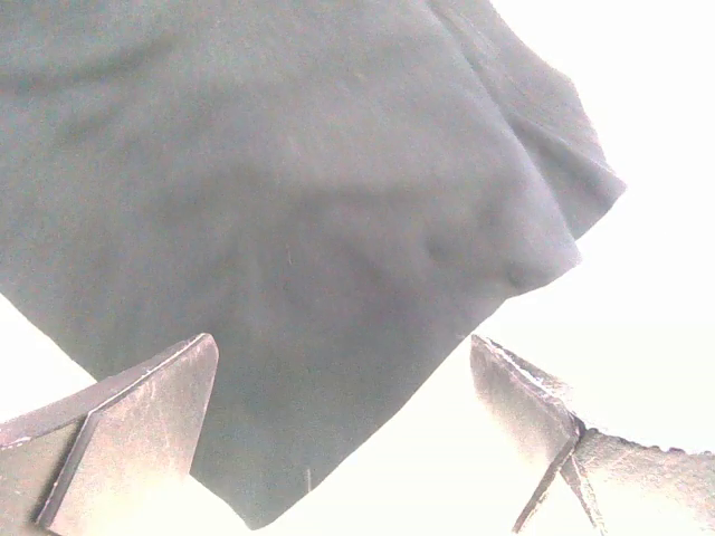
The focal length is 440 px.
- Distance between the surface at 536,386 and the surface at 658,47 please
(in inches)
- distance from the surface at 536,386 to the surface at 658,47 is roughly 9.1 inches
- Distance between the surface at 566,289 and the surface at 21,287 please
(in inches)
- distance from the surface at 566,289 to the surface at 21,287 is roughly 10.6 inches
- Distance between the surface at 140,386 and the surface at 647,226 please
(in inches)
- distance from the surface at 140,386 to the surface at 647,226 is roughly 10.0 inches
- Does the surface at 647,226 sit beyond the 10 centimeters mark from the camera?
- Yep.
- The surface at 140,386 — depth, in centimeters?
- The surface at 140,386 sits 9.6 centimeters from the camera.
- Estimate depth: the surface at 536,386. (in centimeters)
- In camera coordinates, the surface at 536,386 has a depth of 9.5 centimeters.
